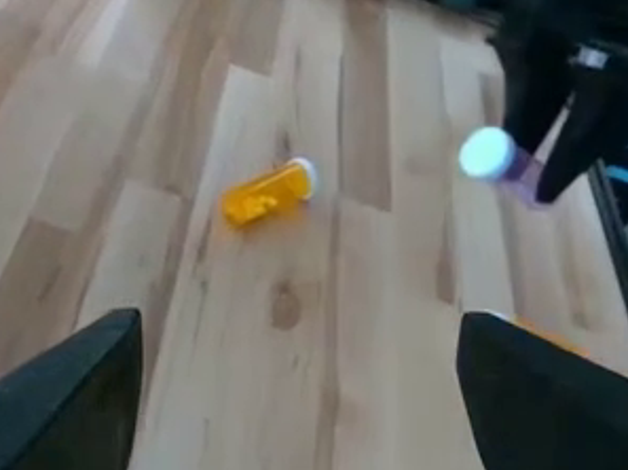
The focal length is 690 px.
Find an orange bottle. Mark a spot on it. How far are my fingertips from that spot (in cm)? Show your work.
Where the fingertips would meet: at (315, 345), depth ≈ 11.0 cm
Orange bottle: at (278, 189), depth ≈ 43.4 cm
Forward = object depth − fingertip depth = 43.4 − 11.0 = 32.4 cm
Right of the fingertips ≈ 0.6 cm
Down from the fingertips ≈ -4.2 cm
Distance = √(forward² + right² + down²) = √(32.4² + 0.6² + (-4.2)²) = 32.7 cm
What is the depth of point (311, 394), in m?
0.363
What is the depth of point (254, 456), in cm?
33.3
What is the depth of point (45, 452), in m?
0.067
